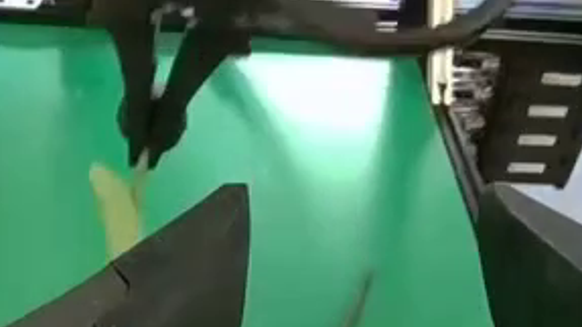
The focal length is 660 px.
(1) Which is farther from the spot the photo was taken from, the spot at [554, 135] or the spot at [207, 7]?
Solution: The spot at [554, 135]
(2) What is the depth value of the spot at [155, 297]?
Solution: 2.7 inches
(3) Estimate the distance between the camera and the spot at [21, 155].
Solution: 20.6 inches
